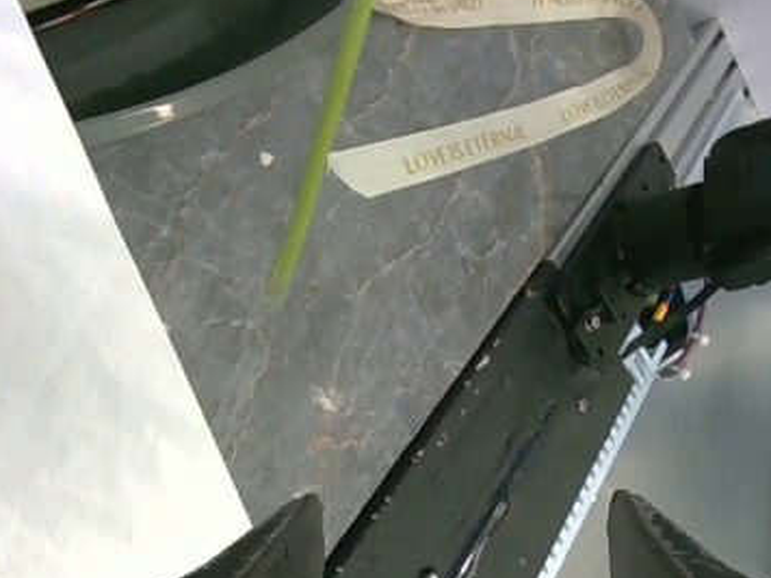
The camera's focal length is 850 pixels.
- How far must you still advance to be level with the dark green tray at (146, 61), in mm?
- around 241 mm
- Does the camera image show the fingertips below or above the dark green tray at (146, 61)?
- below
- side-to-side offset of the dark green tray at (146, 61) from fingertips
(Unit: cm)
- 13.0 cm left
